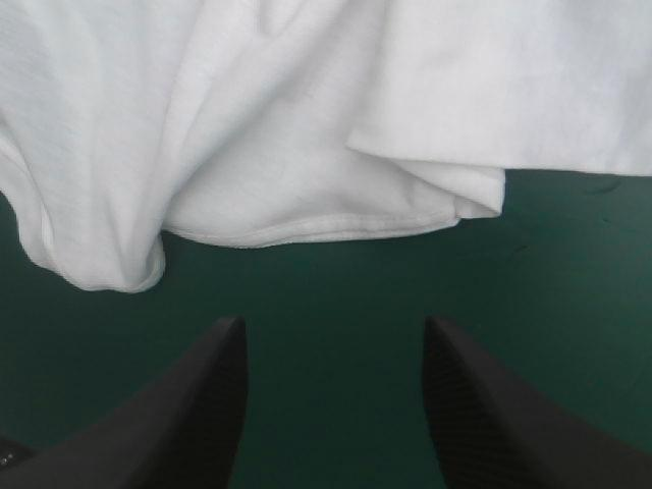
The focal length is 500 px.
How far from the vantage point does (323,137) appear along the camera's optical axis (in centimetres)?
18.3

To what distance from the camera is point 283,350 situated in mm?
210

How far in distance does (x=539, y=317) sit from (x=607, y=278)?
0.084 ft

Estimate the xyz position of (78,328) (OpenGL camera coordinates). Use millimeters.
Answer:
(-115, -50, -237)

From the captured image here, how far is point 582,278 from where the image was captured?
172 mm

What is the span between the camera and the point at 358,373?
203mm

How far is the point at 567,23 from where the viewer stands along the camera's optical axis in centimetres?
15.4

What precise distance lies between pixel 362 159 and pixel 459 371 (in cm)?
10.2

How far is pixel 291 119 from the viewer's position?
185mm

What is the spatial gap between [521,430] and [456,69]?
12.3cm

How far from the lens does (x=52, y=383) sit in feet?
0.817

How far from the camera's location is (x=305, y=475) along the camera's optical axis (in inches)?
8.75

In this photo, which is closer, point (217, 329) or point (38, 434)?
point (217, 329)

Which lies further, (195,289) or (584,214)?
(195,289)

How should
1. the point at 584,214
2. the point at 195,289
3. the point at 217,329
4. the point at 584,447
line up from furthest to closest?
the point at 195,289, the point at 584,214, the point at 217,329, the point at 584,447

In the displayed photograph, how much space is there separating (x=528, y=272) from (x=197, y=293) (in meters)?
0.132

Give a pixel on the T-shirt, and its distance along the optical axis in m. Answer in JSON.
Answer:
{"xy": [307, 133], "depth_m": 0.184}

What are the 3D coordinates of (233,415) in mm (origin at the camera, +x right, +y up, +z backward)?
(-20, -42, -109)
